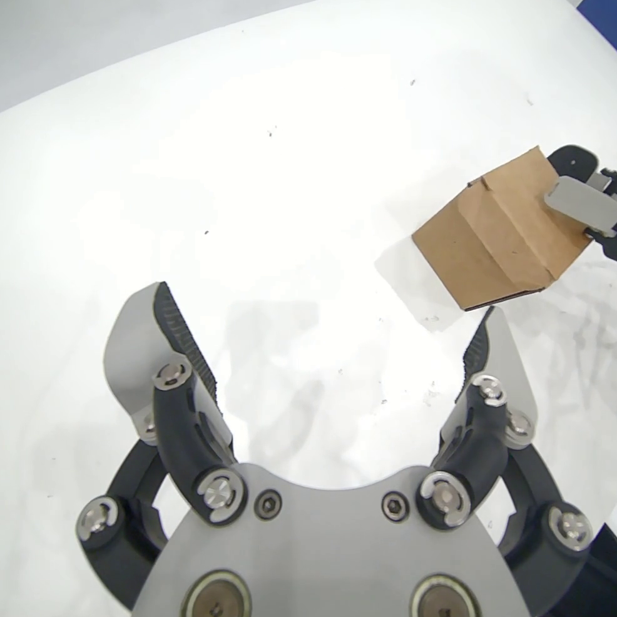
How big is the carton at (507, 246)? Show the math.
True size ≈ 8.8 cm
Endpoints: (469, 182), (535, 291)
Size in pixels = sqrt((535 - 469)^2 + (291 - 182)^2) = 127 px
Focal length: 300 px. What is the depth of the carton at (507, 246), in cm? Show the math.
Distance from the camera = focal length * true size / size in pixels = 300 * 8.8 / 127 = 20.8 cm
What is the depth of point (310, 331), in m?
0.232
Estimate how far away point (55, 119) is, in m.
0.233
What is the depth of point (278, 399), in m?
0.215
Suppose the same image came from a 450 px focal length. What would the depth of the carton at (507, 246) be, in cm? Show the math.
Distance from the camera = focal length * true size / size in pixels = 450 * 8.8 / 127 = 31.2 cm
